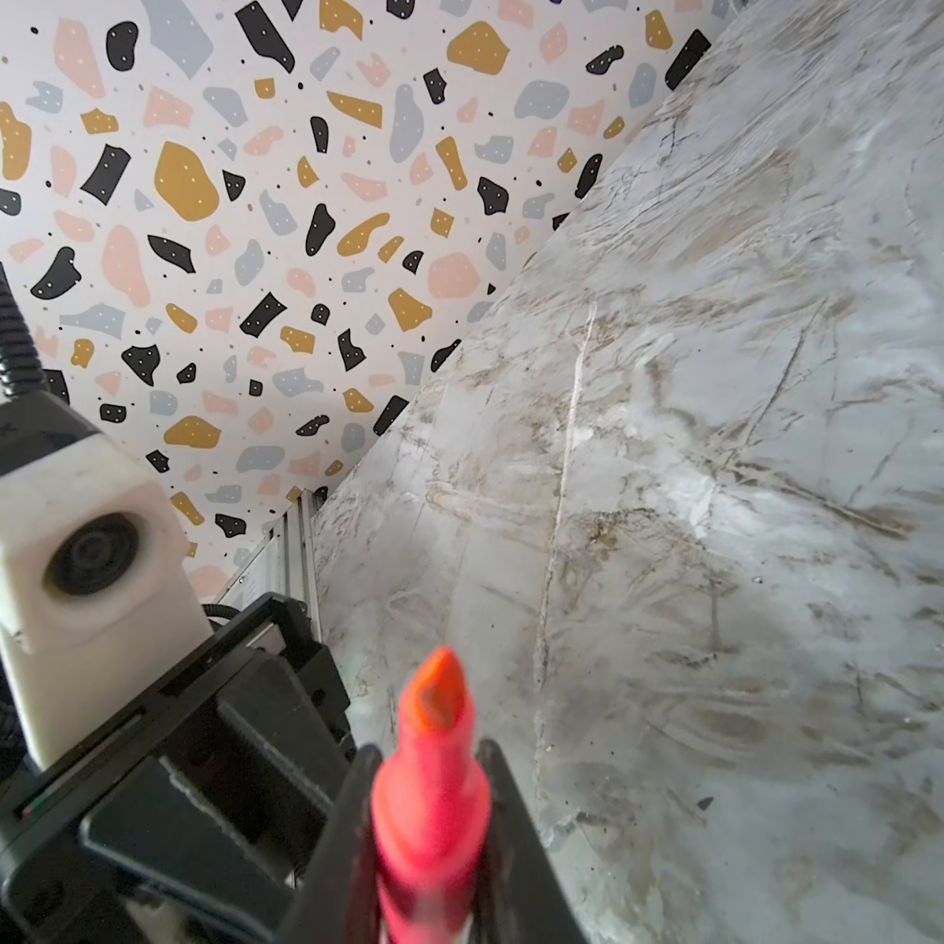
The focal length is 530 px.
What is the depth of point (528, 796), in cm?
26.4
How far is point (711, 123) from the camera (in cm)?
45.3
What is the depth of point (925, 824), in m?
0.166
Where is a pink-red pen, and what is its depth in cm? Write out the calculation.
Position in the image: (431, 784)
Edge pixels: (371, 795), (489, 795)
Size in the image = 489 - 371 = 118 px
Physical size: about 1.4 cm
Depth = focal length * physical size / size in the image = 530 * 1.4 / 118 = 6.3 cm
